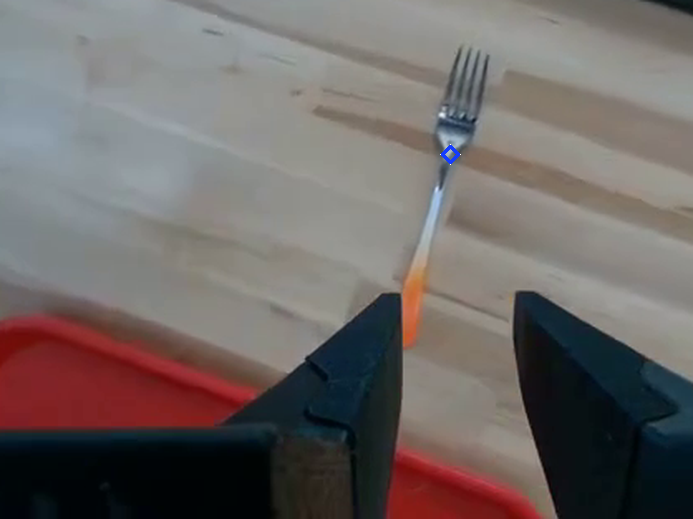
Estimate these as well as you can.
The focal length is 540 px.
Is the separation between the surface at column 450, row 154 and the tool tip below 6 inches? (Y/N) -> N
